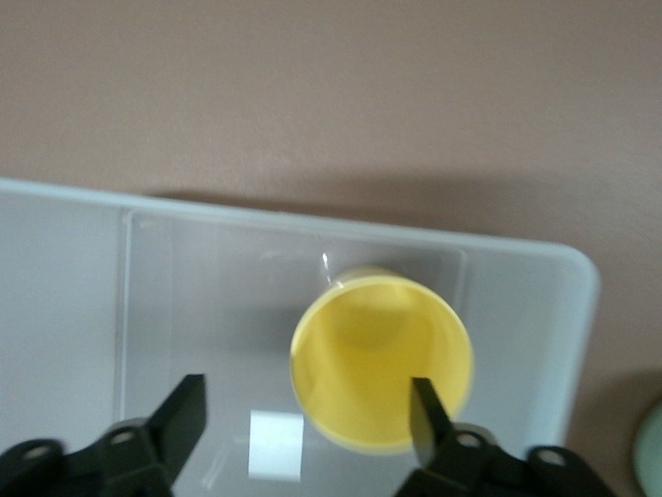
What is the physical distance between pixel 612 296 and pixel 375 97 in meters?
0.193

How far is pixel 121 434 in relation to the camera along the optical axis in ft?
0.355

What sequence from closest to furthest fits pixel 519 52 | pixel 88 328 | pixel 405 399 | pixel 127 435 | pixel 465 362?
pixel 127 435 < pixel 465 362 < pixel 405 399 < pixel 519 52 < pixel 88 328

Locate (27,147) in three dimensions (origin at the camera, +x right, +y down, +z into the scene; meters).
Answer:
(-0.189, -0.065, 0.245)

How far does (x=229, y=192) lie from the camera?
9.72 inches

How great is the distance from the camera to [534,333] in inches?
10.03

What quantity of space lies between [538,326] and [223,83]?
0.246m

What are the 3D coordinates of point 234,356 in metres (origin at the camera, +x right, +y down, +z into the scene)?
(-0.065, 0.068, 0.261)

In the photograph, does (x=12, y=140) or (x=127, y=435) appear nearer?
(x=127, y=435)

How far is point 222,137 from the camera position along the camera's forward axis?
0.243 m

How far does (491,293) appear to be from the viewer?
252 millimetres

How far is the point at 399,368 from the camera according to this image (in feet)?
0.758

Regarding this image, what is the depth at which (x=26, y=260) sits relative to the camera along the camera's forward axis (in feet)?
0.831

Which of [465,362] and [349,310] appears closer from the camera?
[465,362]

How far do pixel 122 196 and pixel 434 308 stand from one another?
197mm

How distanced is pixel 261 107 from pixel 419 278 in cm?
14.2

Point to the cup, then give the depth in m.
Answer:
(380, 356), 0.248 m

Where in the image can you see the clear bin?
(311, 224)

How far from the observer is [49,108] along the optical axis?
0.795 feet
